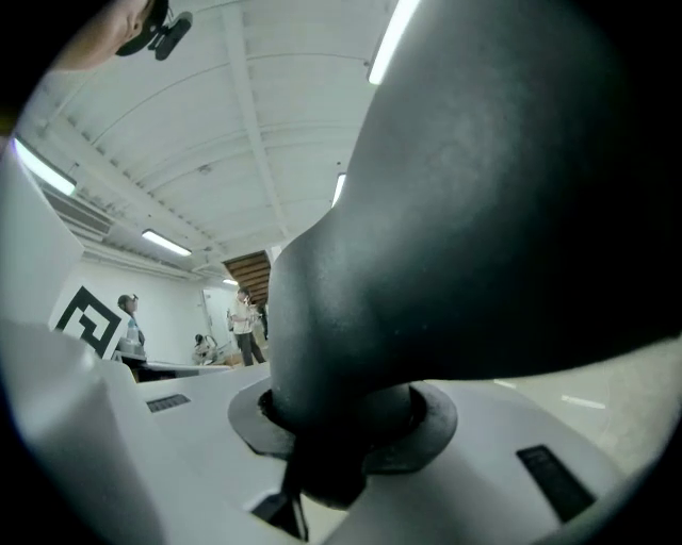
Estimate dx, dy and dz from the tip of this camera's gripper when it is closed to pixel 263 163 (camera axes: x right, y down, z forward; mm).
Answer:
(-935, -1319, 1424)

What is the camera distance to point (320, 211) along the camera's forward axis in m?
3.379

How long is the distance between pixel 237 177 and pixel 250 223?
4.143ft

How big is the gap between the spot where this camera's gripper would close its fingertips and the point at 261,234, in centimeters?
404.2

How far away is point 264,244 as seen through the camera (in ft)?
11.955

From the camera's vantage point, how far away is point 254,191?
2129mm

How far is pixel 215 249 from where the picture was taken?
118.40 inches

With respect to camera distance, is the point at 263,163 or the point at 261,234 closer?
the point at 263,163

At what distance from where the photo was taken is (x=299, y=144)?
1.613m

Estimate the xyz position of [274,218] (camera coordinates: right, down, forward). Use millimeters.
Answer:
(-1448, -1106, 3042)

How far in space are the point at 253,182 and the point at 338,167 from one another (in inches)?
50.95

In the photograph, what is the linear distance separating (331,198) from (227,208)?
1.921 m

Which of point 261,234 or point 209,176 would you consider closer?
point 209,176

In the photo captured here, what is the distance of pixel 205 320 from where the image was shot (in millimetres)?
3869

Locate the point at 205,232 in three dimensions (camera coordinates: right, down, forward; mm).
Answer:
(-2779, -797, 2545)

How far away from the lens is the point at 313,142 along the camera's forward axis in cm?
164.3

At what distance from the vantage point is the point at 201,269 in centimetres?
356.1

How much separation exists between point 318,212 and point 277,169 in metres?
1.517

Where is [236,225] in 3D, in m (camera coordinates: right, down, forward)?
(-2.164, -0.944, 2.762)

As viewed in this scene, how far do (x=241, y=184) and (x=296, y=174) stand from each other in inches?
32.43

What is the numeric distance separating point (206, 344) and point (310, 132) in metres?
4.782

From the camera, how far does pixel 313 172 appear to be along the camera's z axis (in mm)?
2197
